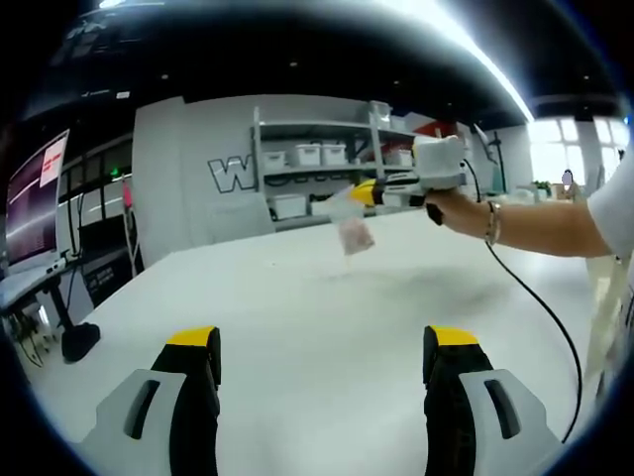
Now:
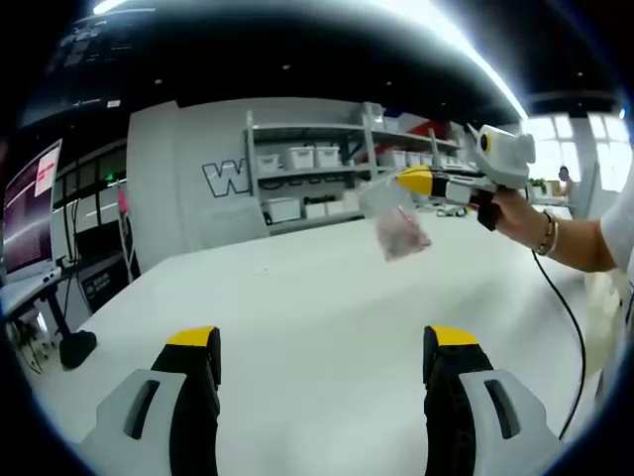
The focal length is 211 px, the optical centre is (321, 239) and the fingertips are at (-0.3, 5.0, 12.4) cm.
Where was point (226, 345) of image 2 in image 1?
[227, 342]
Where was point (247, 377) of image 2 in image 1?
[250, 370]
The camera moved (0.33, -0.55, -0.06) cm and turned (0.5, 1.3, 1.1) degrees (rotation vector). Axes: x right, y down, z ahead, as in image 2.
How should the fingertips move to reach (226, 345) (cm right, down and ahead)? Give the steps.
In image 1: (227, 342)
Lens distortion: too large to triangulate
Estimated depth ≈ 22.2 cm
Right of the camera ≈ -12.1 cm
Down from the camera ≈ 13.5 cm
From the fingertips = (right, down, depth) - fingertips = (-12.1, 13.5, 22.2) - (-0.3, 5.0, 12.4) = (-11.8, 8.5, 9.8) cm
Would closing now pinch that exact spot? no
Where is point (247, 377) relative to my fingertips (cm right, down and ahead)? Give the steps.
In image 1: (250, 370)
Lens distortion: too large to triangulate
Estimated depth ≈ 16.9 cm
Right of the camera ≈ -7.5 cm
Down from the camera ≈ 13.9 cm
From the fingertips = (right, down, depth) - fingertips = (-7.5, 13.9, 16.9) - (-0.3, 5.0, 12.4) = (-7.2, 8.9, 4.5) cm
Would closing now pinch that exact spot? no
